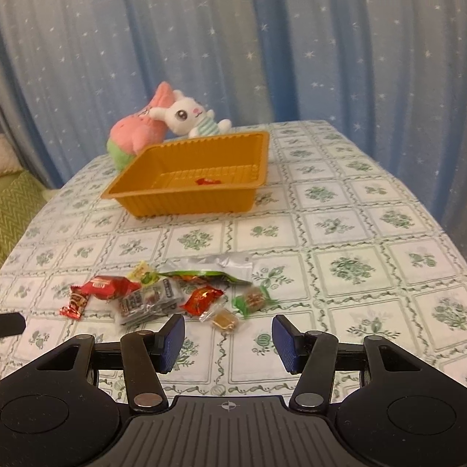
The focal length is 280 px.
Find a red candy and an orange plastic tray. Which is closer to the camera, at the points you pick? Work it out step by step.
Red candy: pixel (201, 299), depth ≈ 28.5 cm
Orange plastic tray: pixel (221, 156), depth ≈ 53.3 cm
Compare the depths: 28.5 < 53.3
Closer: red candy
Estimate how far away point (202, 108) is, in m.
0.62
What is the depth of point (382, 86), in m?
0.64
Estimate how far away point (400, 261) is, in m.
0.29
